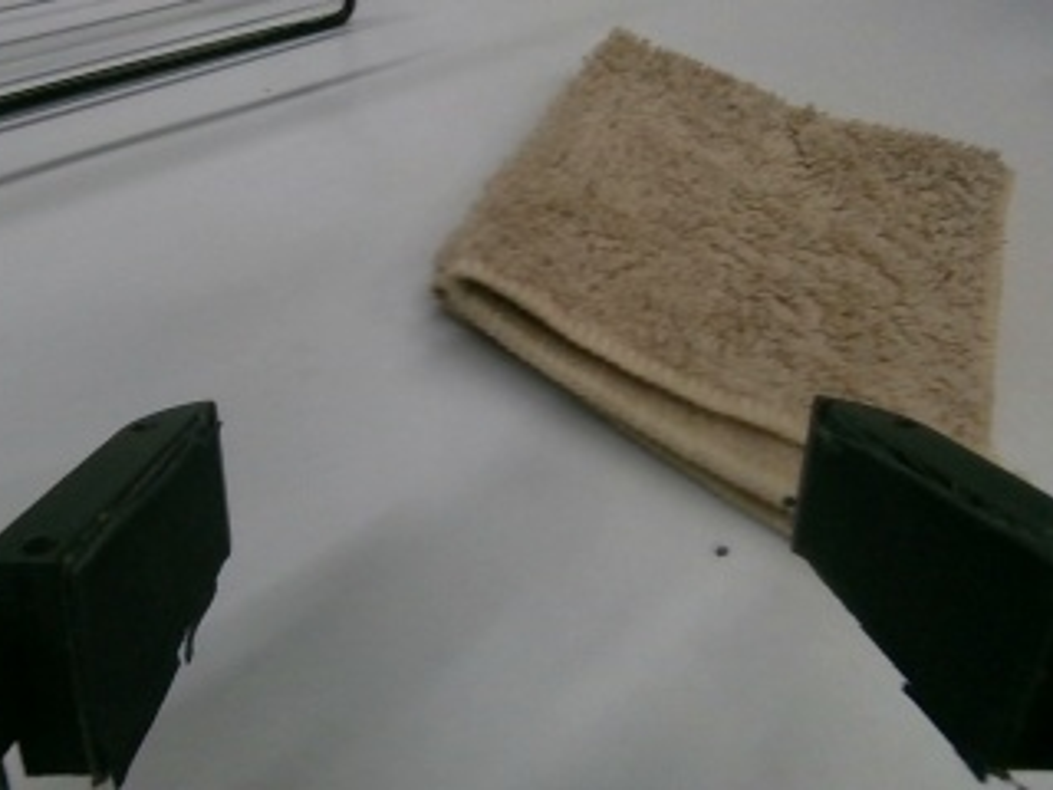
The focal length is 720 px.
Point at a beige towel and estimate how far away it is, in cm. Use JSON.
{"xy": [722, 251], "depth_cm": 18.0}
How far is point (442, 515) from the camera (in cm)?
14.5
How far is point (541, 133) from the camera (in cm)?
19.2
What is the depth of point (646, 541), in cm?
14.8
